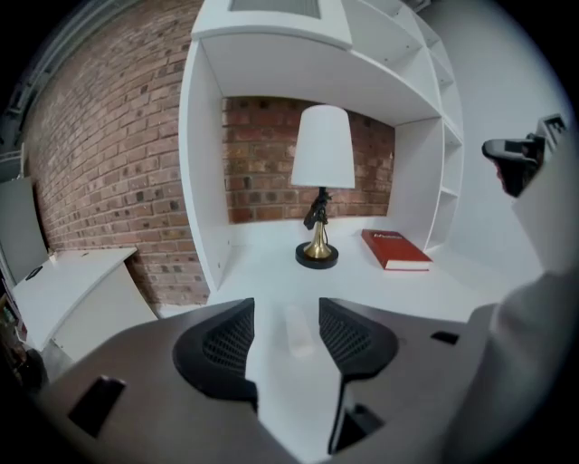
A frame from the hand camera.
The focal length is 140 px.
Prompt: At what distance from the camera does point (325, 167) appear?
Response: 25.2cm

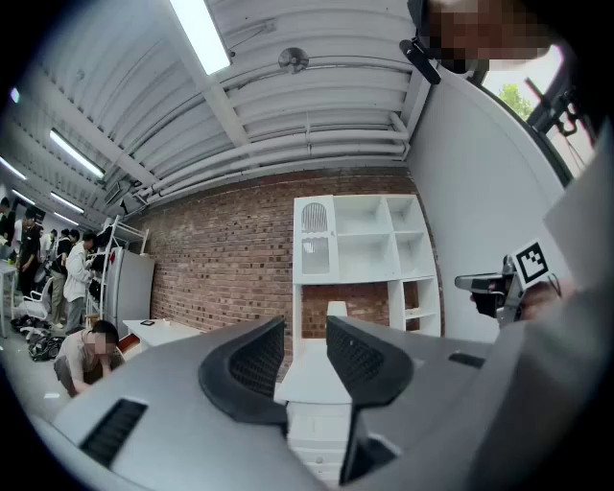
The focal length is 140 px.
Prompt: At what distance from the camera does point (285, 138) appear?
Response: 119.8cm

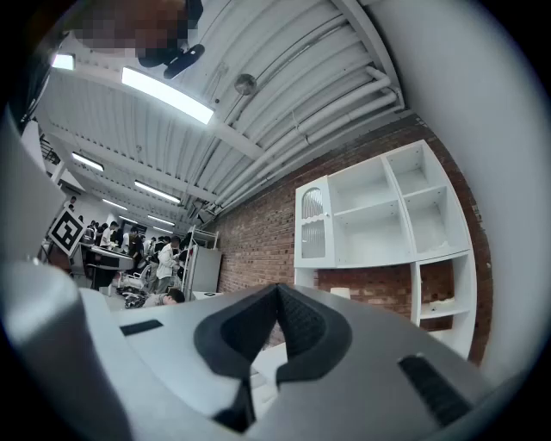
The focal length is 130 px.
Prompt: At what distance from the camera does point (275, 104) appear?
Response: 126.8cm

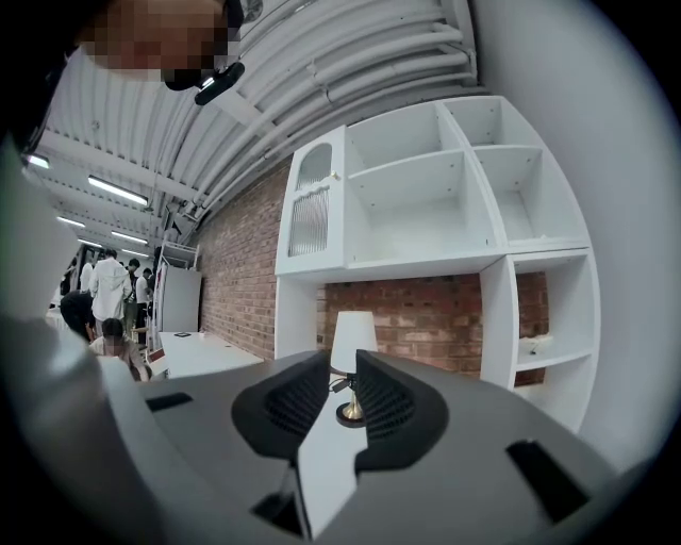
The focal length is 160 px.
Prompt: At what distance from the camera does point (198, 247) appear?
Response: 229.7cm

